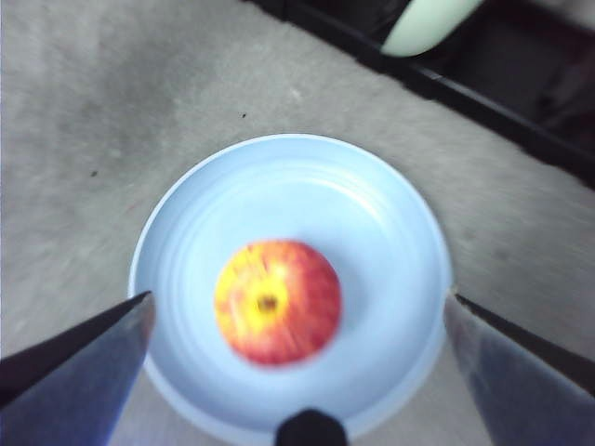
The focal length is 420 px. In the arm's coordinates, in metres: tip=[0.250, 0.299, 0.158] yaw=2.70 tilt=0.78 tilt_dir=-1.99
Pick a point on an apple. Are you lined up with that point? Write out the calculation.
Apple: at (277, 301)
Spot straight below the gripper: (306, 339)
Error right in the picture ≈ -0.015 m
Error up in the picture ≈ 0.018 m
Picture right, in the arm's axes = (cos(yaw), sin(yaw)) = (cos(2.70), sin(2.70)) = (-0.904, 0.427)
Picture up, in the arm's axes = (-sin(yaw), cos(yaw)) = (-0.427, -0.904)
Move = error right × picture right + error up × picture up = -0.015 × (-0.904, 0.427) + 0.018 × (-0.427, -0.904) = (0.006, -0.023) m
New position = tip + move = (0.250, 0.299) + (0.006, -0.023) = (0.256, 0.276) m
Length of the move = √(0.006² + (-0.023)²) = 0.024 m
Lined up (within 0.02 m)? 0.024 ≥ 0.02, so no
